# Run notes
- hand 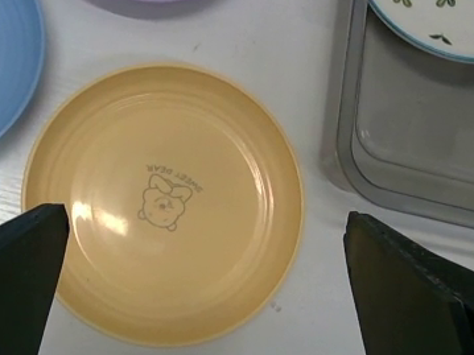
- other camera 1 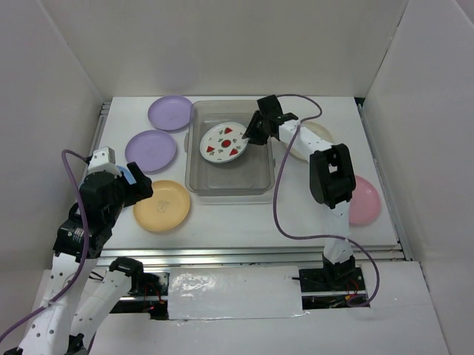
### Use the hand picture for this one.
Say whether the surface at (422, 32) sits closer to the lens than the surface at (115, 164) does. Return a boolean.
False

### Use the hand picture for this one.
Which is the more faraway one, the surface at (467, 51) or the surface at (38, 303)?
The surface at (467, 51).

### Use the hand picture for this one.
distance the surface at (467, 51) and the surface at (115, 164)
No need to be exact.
31 centimetres.

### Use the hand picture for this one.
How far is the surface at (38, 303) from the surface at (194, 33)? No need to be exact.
32 centimetres.

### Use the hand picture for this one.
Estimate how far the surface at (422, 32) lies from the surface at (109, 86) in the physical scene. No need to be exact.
27 centimetres.

